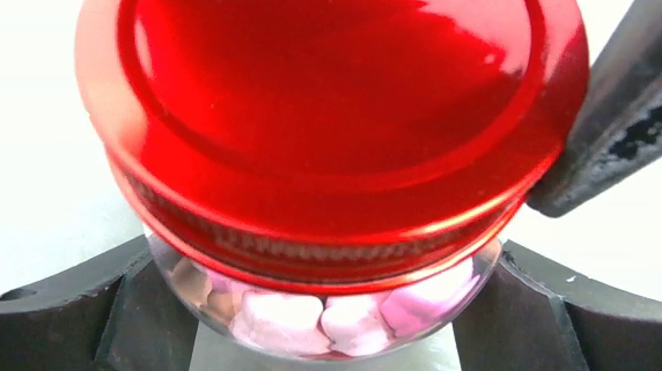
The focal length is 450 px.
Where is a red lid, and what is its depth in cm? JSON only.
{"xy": [332, 67], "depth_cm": 5.4}
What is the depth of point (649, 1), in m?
0.050
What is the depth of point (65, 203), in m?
0.185
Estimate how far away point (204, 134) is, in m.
0.051
